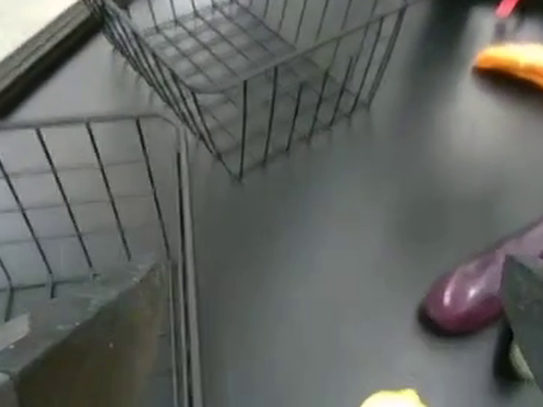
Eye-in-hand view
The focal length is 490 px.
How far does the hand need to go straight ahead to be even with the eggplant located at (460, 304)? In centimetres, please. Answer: 17.6 centimetres more.
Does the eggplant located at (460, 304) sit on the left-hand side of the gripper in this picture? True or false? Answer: False
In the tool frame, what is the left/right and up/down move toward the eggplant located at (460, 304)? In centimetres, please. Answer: It's 9.9 centimetres to the right and 12.4 centimetres down.
